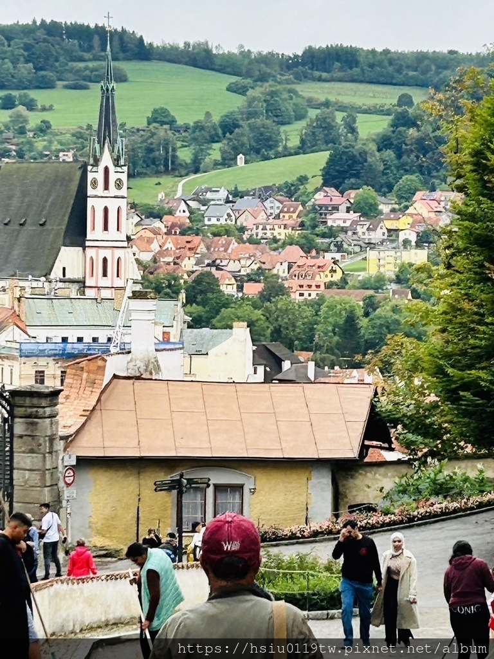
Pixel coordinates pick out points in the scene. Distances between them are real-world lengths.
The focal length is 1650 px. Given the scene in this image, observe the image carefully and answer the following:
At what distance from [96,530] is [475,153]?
6.01 m

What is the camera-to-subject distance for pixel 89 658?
11.4m

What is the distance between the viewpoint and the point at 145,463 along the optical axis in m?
17.9

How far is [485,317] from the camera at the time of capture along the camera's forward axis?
18.2 meters

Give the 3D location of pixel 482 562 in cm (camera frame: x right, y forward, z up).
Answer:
(146, 1023, -145)

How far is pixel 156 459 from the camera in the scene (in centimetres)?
1788

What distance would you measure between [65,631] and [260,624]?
7219 mm

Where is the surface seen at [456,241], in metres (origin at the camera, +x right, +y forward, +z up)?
(2.54, 19.97, 1.07)

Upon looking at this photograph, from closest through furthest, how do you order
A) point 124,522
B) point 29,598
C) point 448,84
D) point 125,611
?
point 29,598 → point 125,611 → point 124,522 → point 448,84

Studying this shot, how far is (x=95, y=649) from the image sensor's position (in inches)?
464

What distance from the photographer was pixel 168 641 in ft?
17.7

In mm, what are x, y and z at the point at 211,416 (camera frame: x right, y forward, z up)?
(-393, 18484, -977)

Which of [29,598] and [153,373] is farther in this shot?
[153,373]

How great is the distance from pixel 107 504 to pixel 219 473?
4.17ft

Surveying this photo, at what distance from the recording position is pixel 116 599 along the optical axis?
1286 centimetres

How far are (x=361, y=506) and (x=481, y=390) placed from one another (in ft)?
6.28

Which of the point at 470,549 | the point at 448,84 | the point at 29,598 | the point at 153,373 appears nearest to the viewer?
the point at 29,598

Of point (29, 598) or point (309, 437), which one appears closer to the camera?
point (29, 598)

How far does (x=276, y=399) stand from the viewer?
62.1ft

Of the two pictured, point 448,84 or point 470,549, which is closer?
point 470,549

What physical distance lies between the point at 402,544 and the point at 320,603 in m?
1.72

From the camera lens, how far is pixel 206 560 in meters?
5.57

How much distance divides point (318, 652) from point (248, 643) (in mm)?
229
